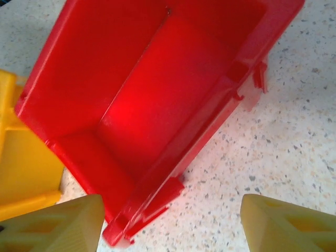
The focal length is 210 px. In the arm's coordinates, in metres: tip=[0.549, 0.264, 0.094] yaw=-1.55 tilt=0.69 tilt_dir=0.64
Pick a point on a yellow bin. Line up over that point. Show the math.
Yellow bin: at (21, 168)
Going straight down, the gripper lands at: (212, 178)
Offset right in the picture ~ -0.159 m
Offset up in the picture ~ 0.007 m
Picture right, in the arm's axes = (cos(yaw), sin(yaw)) = (cos(-1.55), sin(-1.55)) = (0.021, -1.000)
Picture up, in the arm's axes = (-sin(yaw), cos(yaw)) = (1.000, 0.021)
Move = offset right * picture right + offset up * picture up = -0.159 * (0.021, -1.000) + 0.007 * (1.000, 0.021) = (0.004, 0.159) m
Target = tip + move = (0.549, 0.264) + (0.004, 0.159) = (0.553, 0.423) m
Distance to move = sqrt(0.004**2 + 0.159**2) = 0.159 m
Lined up to begin with (within 0.02 m)? 0.159 >= 0.02, so no
